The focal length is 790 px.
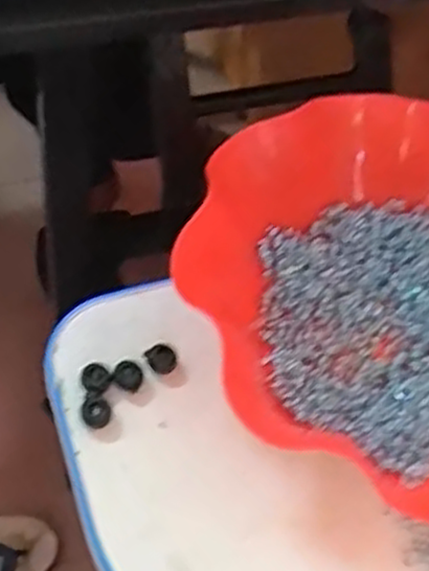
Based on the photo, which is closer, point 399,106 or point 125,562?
point 125,562

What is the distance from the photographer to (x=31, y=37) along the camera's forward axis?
39.5 centimetres

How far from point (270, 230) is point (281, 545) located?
16.4cm

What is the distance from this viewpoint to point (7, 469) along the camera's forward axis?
103.0 centimetres

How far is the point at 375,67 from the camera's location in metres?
0.635

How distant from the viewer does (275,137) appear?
429 mm

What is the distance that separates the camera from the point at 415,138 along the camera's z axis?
1.491 feet

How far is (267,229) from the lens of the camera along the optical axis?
0.436 metres

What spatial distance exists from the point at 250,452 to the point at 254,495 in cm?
2.2

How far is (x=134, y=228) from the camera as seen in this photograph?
0.612 metres

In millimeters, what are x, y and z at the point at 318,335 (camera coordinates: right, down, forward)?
(55, 26, 423)

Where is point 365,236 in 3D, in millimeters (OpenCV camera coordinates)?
(86, -28, 453)

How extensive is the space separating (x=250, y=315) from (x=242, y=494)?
9.3 centimetres

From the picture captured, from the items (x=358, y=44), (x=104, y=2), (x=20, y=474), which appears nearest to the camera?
(x=104, y=2)

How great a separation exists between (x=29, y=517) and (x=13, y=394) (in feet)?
0.560

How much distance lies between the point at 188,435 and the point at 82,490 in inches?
2.33

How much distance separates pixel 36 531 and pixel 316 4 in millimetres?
751

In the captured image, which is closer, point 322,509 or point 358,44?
point 322,509

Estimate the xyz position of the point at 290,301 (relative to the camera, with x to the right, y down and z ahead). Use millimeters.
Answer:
(40, 9, 426)

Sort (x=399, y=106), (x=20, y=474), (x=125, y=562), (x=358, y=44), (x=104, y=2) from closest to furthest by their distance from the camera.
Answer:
(x=125, y=562), (x=104, y=2), (x=399, y=106), (x=358, y=44), (x=20, y=474)

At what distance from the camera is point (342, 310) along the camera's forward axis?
0.434 m

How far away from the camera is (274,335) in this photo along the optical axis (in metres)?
0.415
